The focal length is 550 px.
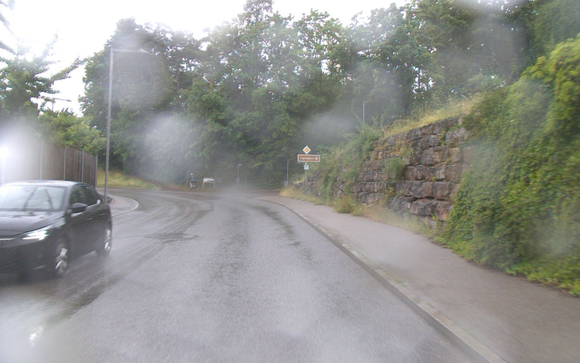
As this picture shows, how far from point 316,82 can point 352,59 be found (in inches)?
287

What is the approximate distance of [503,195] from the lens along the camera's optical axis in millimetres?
8901

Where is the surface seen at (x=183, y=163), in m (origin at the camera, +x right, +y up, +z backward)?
(-11.83, 1.87, -60.80)

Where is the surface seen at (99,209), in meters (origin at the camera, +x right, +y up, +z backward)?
(-3.43, -0.48, -9.85)

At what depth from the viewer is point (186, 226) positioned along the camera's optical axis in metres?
17.9

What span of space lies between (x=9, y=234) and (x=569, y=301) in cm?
784

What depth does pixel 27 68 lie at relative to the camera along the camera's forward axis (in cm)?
2363

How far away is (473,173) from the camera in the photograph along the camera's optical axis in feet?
40.3

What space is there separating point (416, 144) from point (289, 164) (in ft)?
123

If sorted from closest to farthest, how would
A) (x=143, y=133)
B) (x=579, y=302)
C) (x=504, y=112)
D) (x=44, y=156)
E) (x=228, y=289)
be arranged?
(x=579, y=302)
(x=228, y=289)
(x=504, y=112)
(x=44, y=156)
(x=143, y=133)

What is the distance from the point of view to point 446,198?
1435 centimetres

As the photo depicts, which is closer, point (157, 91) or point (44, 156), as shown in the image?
point (44, 156)

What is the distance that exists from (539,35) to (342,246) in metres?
6.74

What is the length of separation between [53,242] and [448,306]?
5923 mm

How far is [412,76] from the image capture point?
47.9m

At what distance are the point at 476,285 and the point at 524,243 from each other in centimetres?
141

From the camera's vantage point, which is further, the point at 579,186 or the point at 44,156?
the point at 44,156

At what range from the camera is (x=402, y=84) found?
173 ft

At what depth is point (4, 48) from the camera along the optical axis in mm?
23817

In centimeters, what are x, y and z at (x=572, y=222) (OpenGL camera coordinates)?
(394, -54, -771)

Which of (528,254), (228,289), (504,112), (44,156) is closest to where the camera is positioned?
(228,289)

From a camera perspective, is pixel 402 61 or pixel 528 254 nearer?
pixel 528 254

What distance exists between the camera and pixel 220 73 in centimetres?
6186
